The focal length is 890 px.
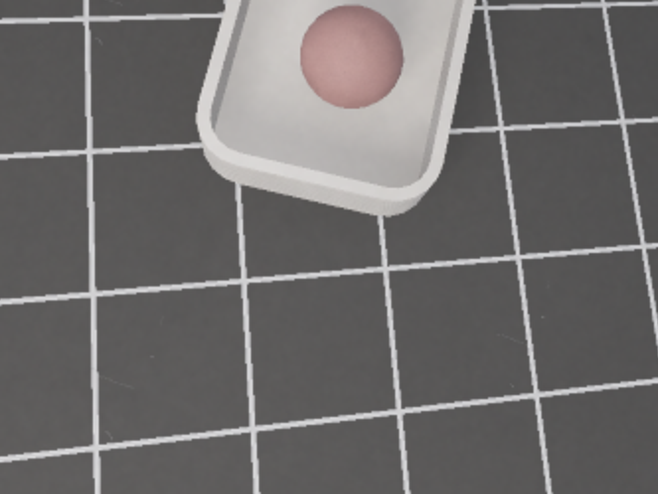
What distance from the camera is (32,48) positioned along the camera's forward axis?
383mm

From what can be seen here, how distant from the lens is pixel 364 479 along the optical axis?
1.194ft

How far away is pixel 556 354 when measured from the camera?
37.7 centimetres

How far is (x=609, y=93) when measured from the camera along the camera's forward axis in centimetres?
39.7

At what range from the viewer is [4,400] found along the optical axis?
36.0cm
